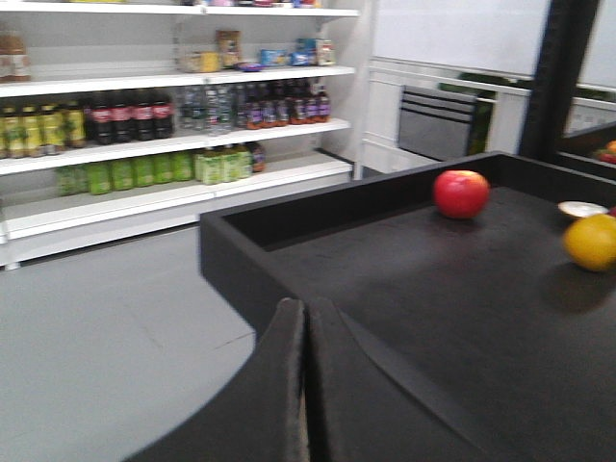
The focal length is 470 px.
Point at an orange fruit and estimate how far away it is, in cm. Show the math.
Pixel: (589, 240)
Opposite edges: (589, 217), (589, 269)
Span in pixels = 269 - 217 = 52 px
Physical span: about 8.0 cm
Depth = focal length * physical span / span in pixels = 470 * 8.0 / 52 = 72.3 cm
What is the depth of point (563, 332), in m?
0.582
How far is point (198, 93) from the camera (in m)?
2.670
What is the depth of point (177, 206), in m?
2.550
